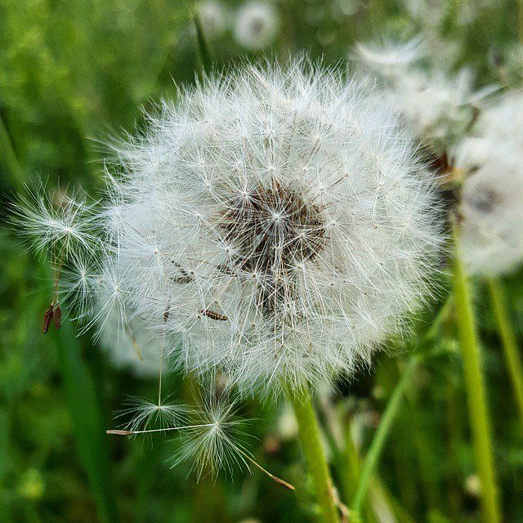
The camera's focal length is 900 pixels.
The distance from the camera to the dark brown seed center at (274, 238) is 12.3 cm.
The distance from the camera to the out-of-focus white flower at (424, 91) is 15.5 cm.
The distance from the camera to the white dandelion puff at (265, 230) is 12.3 cm.
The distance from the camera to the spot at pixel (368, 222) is 12.4 cm.
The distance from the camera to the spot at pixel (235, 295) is 12.1 cm.
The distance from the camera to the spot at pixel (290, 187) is 12.5 cm.
